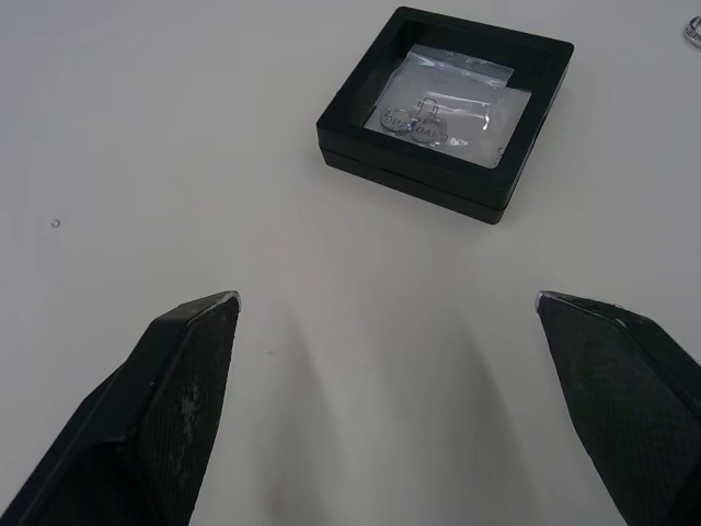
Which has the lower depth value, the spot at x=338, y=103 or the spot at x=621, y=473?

the spot at x=621, y=473

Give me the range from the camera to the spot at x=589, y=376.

79 mm

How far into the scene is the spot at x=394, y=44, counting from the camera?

170 mm

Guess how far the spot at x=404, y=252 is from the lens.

144 mm

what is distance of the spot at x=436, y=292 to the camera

136 mm

